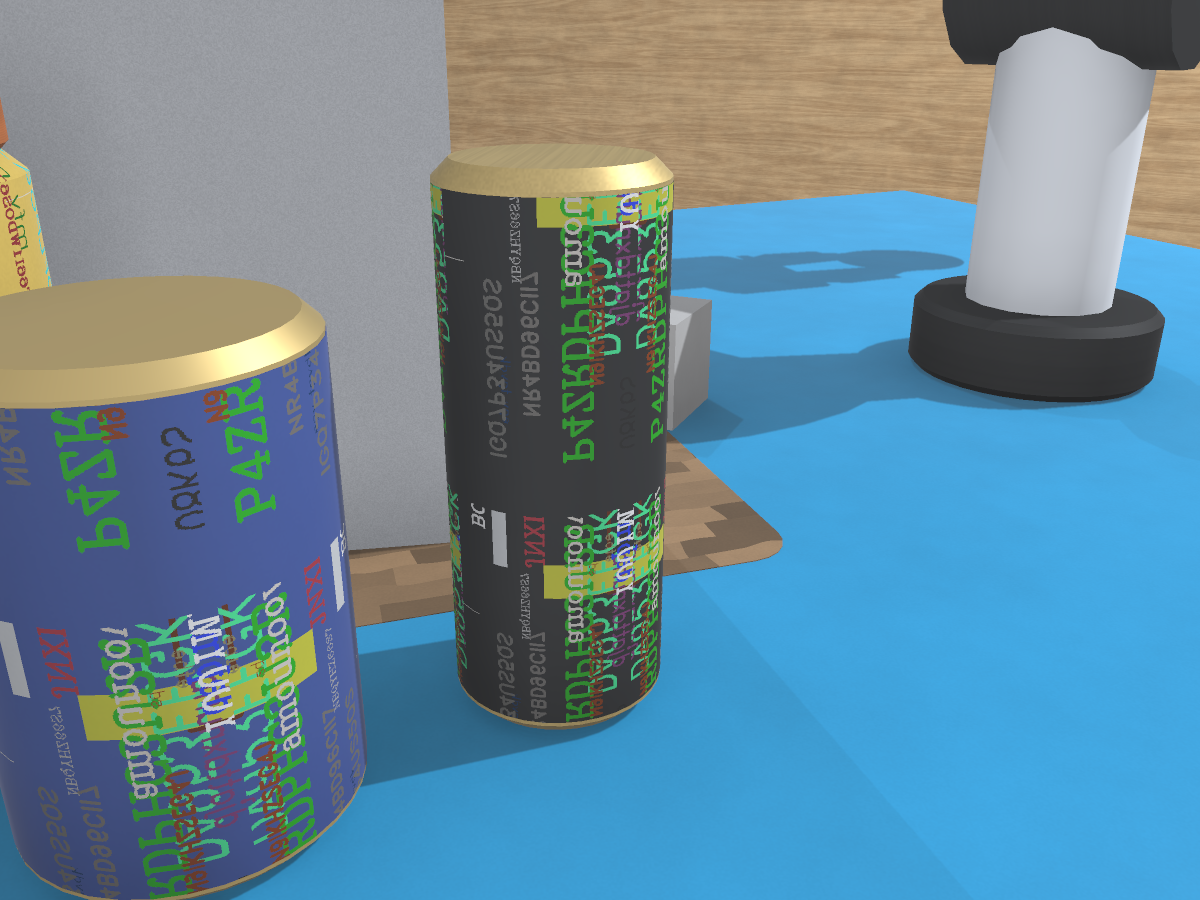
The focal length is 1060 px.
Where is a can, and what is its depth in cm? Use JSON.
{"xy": [555, 422], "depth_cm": 22.5}
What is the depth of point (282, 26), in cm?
28.5
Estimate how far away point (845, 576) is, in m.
0.332
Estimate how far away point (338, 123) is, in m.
0.297
